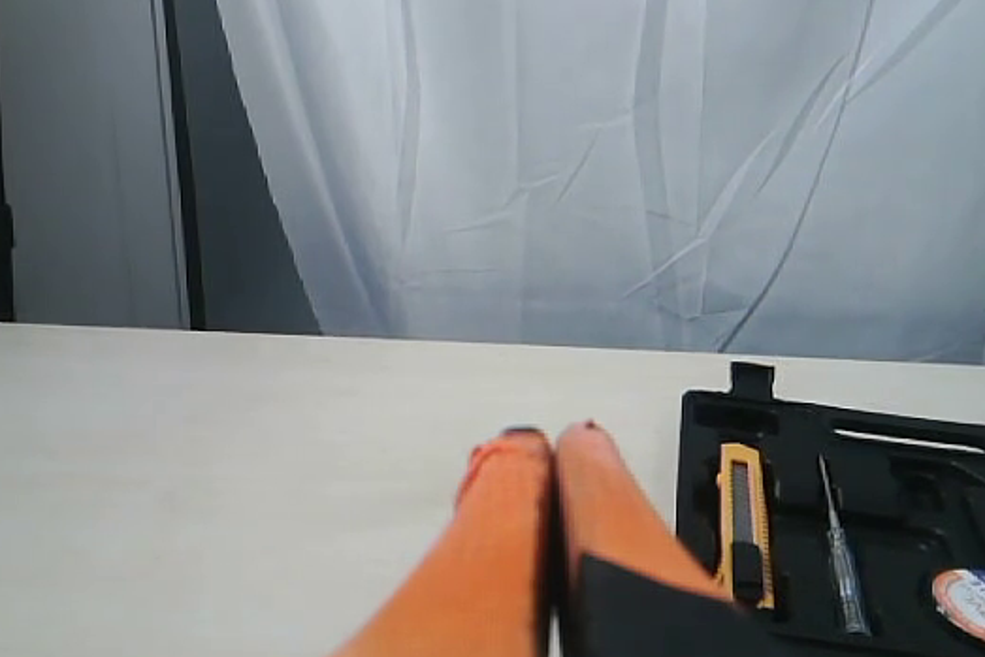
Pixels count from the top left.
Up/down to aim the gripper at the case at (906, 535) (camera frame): down
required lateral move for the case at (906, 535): right
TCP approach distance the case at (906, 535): 26cm
